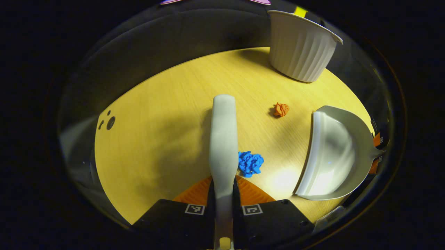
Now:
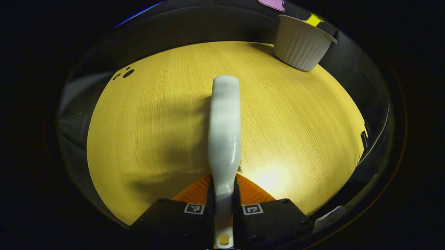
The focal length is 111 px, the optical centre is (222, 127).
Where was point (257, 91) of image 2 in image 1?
[271, 135]
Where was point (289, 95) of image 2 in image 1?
[302, 127]
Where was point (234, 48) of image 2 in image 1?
[223, 64]
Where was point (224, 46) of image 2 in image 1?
[210, 63]
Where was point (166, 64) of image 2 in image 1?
[148, 105]
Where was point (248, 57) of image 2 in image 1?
[245, 78]
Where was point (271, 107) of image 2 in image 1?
[288, 151]
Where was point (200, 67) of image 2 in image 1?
[193, 107]
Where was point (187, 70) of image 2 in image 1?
[179, 115]
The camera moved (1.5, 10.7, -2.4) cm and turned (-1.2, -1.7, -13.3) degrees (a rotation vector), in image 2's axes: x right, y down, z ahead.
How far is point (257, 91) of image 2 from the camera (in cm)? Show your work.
Same point in image 1: (271, 135)
Lens distortion: too large to triangulate
Depth ≈ 19.4 cm
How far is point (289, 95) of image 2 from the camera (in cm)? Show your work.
Same point in image 1: (302, 127)
Lens distortion: too large to triangulate
Depth ≈ 19.3 cm
